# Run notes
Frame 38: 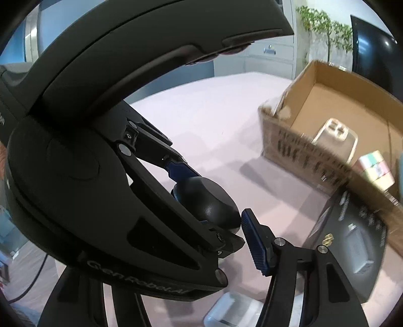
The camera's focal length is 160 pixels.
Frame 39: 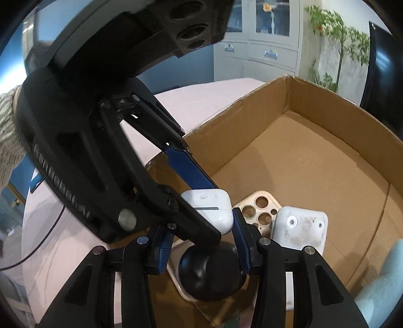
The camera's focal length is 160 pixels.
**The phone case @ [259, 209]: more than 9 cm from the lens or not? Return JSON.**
{"answer": true}

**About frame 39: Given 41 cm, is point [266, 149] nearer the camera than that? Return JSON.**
{"answer": true}

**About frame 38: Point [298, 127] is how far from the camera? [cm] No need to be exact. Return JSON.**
{"answer_cm": 20}

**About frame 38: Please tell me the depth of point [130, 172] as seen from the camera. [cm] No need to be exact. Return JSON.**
{"answer_cm": 7}

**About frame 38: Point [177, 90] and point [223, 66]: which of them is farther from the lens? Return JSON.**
{"answer": "point [223, 66]"}

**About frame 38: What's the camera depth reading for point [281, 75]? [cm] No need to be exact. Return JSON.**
{"answer_cm": 90}

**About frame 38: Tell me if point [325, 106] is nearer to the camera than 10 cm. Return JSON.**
{"answer": false}

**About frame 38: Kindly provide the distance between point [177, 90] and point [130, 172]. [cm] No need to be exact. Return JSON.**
{"answer_cm": 56}

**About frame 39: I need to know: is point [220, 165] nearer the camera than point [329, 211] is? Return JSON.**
{"answer": false}

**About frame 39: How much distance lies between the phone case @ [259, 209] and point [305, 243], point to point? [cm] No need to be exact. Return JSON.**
{"answer_cm": 7}

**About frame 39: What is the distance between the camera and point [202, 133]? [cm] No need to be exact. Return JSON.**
{"answer_cm": 17}

